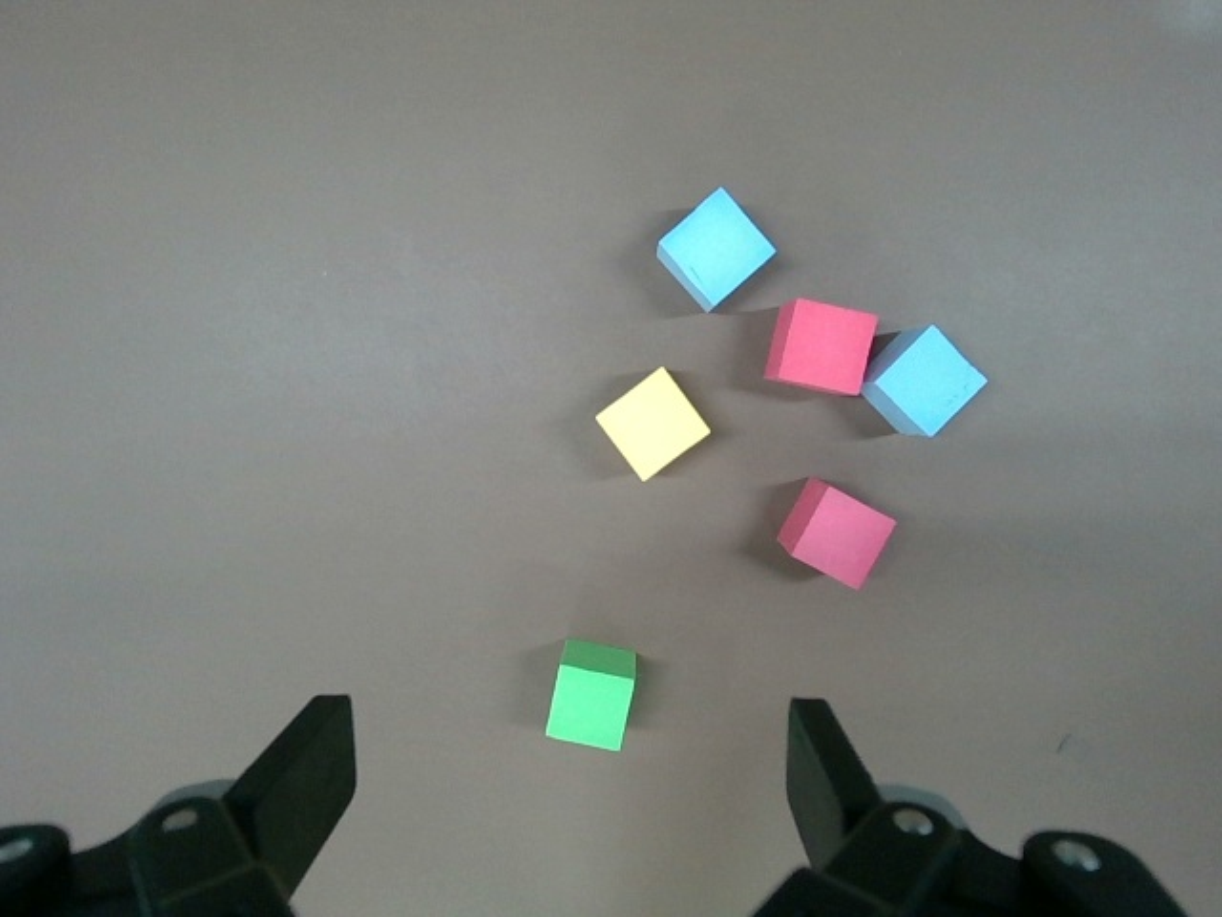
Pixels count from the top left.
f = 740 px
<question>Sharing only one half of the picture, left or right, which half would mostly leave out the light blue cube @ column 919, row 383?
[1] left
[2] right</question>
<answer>1</answer>
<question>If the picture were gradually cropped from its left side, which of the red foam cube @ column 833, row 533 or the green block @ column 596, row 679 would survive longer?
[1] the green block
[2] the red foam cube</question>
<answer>2</answer>
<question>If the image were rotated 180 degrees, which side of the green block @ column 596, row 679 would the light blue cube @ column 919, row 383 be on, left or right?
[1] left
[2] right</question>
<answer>1</answer>
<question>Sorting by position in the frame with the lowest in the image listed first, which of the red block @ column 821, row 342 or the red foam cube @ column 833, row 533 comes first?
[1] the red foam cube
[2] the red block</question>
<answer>1</answer>
